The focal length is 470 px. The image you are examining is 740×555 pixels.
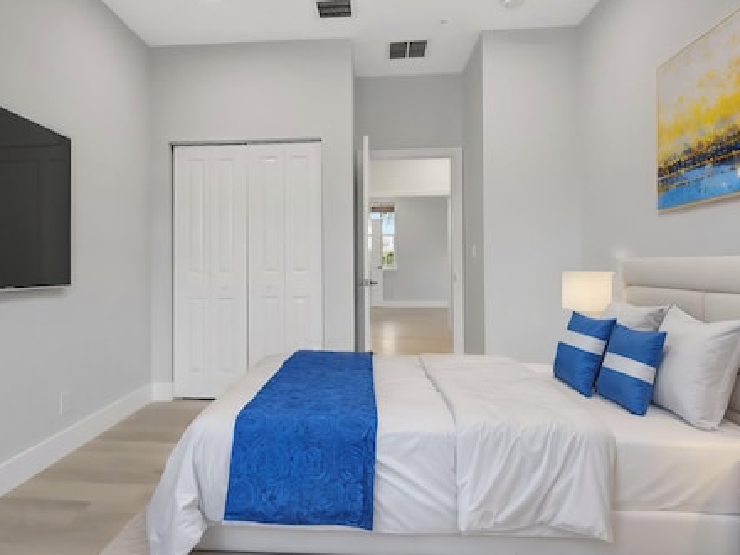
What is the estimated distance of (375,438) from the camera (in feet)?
5.70

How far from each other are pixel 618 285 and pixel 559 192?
36.4 inches

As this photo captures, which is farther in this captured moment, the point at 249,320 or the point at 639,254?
the point at 249,320

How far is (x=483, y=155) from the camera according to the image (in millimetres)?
3745

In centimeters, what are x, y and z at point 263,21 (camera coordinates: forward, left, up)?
(342, 82, 196)

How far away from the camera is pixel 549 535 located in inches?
70.6

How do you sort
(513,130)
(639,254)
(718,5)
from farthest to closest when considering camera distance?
1. (513,130)
2. (639,254)
3. (718,5)

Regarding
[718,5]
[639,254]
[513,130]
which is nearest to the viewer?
[718,5]

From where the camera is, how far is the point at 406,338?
655 cm

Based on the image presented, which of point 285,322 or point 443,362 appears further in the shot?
point 285,322

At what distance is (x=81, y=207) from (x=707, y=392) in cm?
351

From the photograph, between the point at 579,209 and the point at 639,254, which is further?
the point at 579,209

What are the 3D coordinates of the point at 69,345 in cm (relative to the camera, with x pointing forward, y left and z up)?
(286, 190, -43)

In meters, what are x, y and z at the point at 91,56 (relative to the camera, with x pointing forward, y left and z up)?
(3.01, 1.91, 1.52)

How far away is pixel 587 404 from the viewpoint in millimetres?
2157

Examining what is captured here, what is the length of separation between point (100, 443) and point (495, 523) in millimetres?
2564

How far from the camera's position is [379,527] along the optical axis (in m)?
1.75

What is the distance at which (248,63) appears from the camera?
3777 millimetres

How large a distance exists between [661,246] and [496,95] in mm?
1740

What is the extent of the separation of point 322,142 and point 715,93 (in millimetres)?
2590

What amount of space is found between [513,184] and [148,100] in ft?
10.2

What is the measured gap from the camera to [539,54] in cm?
369

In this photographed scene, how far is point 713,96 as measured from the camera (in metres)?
2.25
